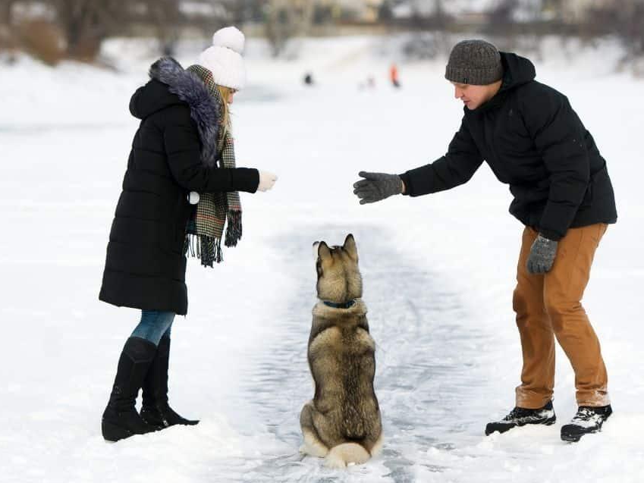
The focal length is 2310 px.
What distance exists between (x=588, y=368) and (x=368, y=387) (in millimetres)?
1156

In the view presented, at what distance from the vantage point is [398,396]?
40.1 feet

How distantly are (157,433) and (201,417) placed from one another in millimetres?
1048

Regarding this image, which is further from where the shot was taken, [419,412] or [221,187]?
[419,412]

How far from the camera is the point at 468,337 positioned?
1501cm

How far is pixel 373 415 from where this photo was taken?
9732 mm

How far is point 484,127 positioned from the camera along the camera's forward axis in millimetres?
10393

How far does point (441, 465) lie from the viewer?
10.0 m

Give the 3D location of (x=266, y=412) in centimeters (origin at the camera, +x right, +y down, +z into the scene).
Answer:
(-28, 87, 1165)

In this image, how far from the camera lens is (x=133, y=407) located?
10.4 metres

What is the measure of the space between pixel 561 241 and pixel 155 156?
72.1 inches

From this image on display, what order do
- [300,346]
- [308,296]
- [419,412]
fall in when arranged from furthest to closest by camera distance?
[308,296], [300,346], [419,412]

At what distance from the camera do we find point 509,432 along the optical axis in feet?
35.3

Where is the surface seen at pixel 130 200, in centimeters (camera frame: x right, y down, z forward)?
(-82, -18, 989)

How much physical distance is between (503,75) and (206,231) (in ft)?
4.81

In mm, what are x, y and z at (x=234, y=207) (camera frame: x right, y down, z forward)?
(-391, -153, 10355)

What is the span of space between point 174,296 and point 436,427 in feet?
5.97

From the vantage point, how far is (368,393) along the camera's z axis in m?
9.66

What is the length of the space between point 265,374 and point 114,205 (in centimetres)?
1539

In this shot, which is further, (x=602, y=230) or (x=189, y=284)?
(x=189, y=284)

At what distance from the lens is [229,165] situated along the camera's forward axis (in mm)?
10121

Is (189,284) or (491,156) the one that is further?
(189,284)

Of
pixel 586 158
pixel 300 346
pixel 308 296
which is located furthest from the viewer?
pixel 308 296
